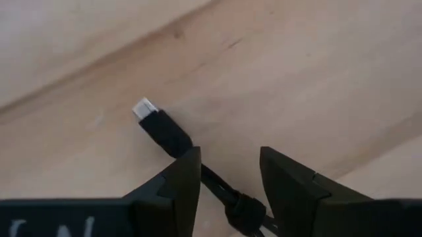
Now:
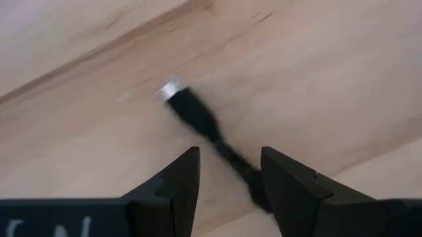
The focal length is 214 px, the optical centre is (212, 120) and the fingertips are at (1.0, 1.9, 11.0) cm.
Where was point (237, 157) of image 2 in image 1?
[213, 176]
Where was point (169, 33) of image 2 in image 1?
[140, 60]
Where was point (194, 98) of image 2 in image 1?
[170, 119]
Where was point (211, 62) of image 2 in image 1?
[182, 87]
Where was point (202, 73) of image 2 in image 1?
[174, 99]
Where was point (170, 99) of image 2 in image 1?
[145, 119]
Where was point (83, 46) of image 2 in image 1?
[55, 72]
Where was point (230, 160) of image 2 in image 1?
[205, 179]
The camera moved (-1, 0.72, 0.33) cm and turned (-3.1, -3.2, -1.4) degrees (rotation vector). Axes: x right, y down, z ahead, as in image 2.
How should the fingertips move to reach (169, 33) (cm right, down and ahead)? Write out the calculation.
Same point in image 1: (140, 60)
Lens distortion: small
With the camera's turn undone = (140, 60) rotated by (3.1, 3.2, 1.4) degrees = (154, 47)
Disparity in x = 154 - 169 = -15 px
Pixels from centre = 154 - 212 = -58 px
Depth = (focal length * move right - pixels from centre * move ahead) / disparity = (214 * (-1) - (-58) * 0.33) / (-15) = (-214 - (-19.14)) / (-15) = -194.86 / (-15) = 13.0 cm
Right of the camera = (x - centre x) * depth / focal length = (169 - 212) * 13.0 / 214 = -2.6 cm
Down from the camera = (y - centre y) * depth / focal length = (33 - 120) * 13.0 / 214 = -5.3 cm
From the fingertips = (right, down, depth) - fingertips = (-2.6, -5.3, 13.0) - (1.0, 1.9, 11.0) = (-3.6, -7.2, 2.0) cm
Is that point where the fingertips would close? no
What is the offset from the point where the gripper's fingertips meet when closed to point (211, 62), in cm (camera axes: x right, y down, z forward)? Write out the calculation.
Same point in image 1: (182, 87)
Lens distortion: small
With the camera's turn undone = (182, 87) rotated by (3.1, 3.2, 1.4) degrees = (195, 75)
Disparity in x = 195 - 211 = -16 px
Pixels from centre = 195 - 212 = -17 px
Depth = (focal length * move right - pixels from centre * move ahead) / disparity = (214 * (-1) - (-17) * 0.33) / (-16) = (-214 - (-5.61)) / (-16) = -208.39 / (-16) = 13.0 cm
Right of the camera = (x - centre x) * depth / focal length = (211 - 212) * 13.0 / 214 = -0.1 cm
Down from the camera = (y - centre y) * depth / focal length = (62 - 120) * 13.0 / 214 = -3.5 cm
From the fingertips = (right, down, depth) - fingertips = (-0.1, -3.5, 13.0) - (1.0, 1.9, 11.0) = (-1.1, -5.4, 2.0) cm
Is that point where the fingertips would close? no
